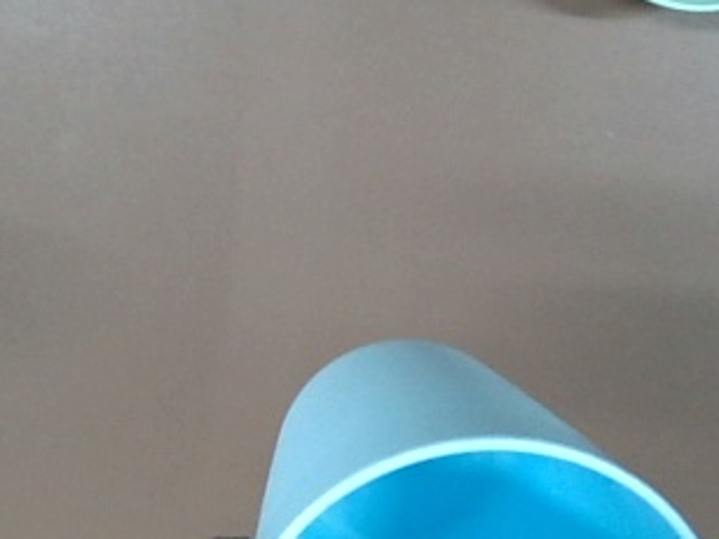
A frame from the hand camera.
(1) From the viewpoint of this shot, is the spot at (446, 249) under 1000 mm away? True or false?
Solution: true
(2) From the viewpoint of this shot, is the spot at (174, 137) under 1200 mm away? True or false?
Solution: true
(3) From the viewpoint of this shot, is the spot at (450, 85) under 390 mm away? True or false?
Solution: false
